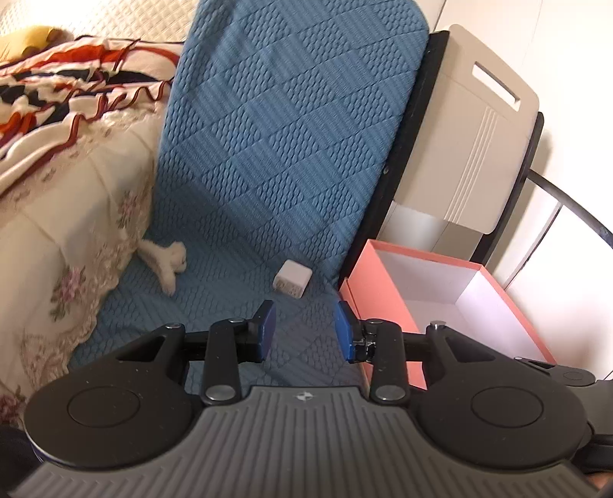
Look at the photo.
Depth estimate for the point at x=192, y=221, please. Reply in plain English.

It's about 0.47 metres away.

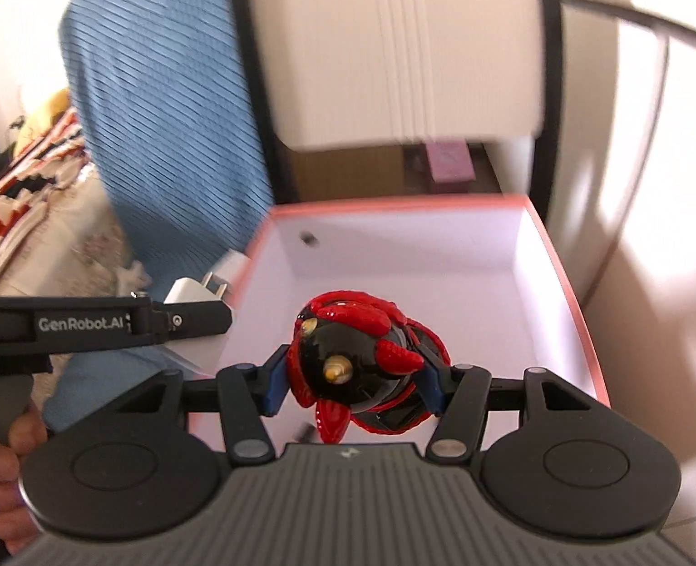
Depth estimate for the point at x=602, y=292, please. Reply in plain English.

It's about 0.37 metres away.

